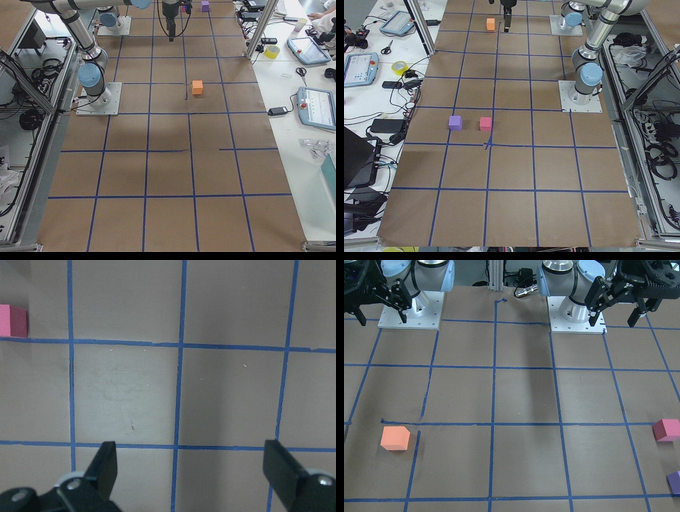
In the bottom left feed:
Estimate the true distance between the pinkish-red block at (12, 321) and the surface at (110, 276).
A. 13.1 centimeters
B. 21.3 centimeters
B
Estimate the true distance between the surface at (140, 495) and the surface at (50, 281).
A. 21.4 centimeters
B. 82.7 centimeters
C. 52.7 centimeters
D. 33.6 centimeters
C
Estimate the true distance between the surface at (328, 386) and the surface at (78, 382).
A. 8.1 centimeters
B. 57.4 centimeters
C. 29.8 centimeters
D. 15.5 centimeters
B
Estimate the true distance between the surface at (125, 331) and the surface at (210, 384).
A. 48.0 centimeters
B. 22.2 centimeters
B
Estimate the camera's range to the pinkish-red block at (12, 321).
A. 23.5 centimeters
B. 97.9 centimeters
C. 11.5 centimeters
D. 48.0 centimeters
D
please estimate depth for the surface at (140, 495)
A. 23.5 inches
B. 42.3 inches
A
